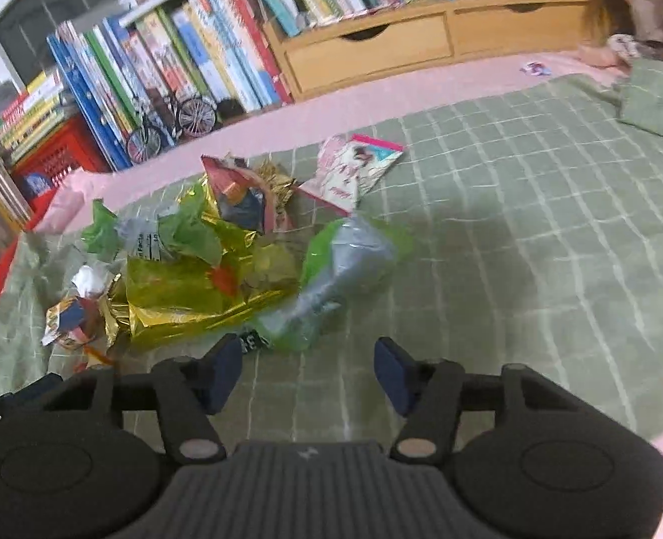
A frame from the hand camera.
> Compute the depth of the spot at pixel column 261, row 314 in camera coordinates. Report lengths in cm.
Looks like 21.5 cm.
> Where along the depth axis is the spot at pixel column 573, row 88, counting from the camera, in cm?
Looks like 30.2 cm.
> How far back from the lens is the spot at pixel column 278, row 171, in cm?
Its depth is about 35.9 cm.
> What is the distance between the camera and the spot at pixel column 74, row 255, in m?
Approximately 0.404 m.
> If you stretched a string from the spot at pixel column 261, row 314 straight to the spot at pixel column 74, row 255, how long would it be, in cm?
They're about 35.1 cm apart.
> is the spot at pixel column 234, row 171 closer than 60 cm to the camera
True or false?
true
